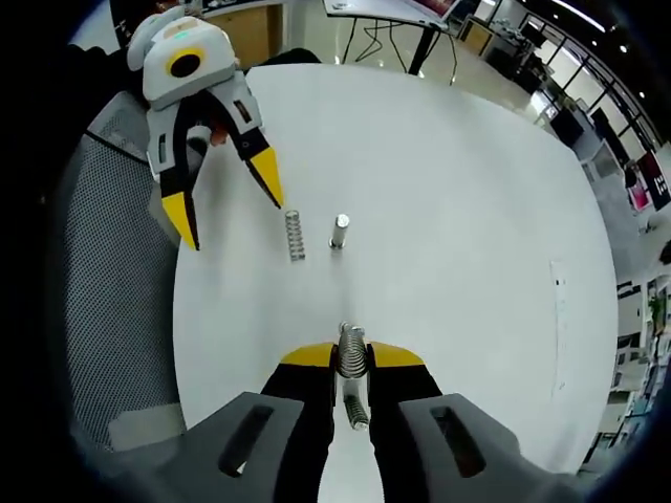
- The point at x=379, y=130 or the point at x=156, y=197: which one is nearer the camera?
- Going with the point at x=156, y=197.
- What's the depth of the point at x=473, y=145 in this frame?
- Its depth is about 32.1 centimeters.
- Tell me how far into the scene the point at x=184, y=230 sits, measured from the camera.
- I'd estimate 13.8 centimeters.
